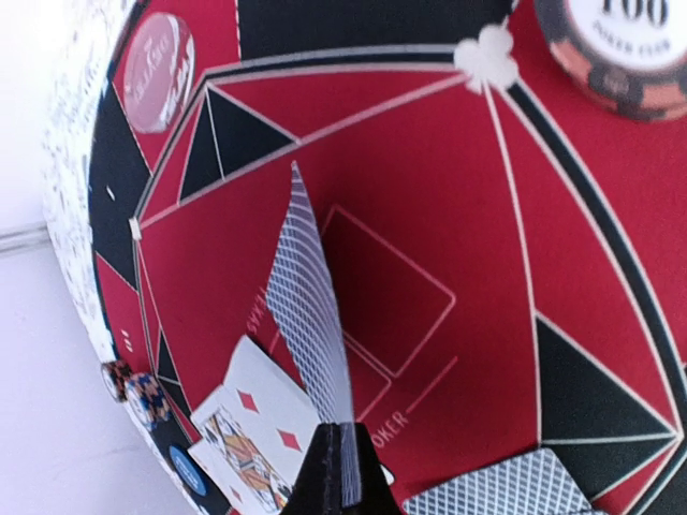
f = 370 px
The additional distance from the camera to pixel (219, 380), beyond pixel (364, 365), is 5.9 cm.
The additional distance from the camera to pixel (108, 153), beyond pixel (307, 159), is 9.7 cm.
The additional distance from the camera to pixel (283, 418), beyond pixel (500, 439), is 5.4 cm.
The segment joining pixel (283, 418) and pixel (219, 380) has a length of 4.8 cm.
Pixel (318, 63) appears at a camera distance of 10.2 cm.
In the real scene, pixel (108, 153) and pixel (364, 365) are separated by 21.6 cm, point to point.
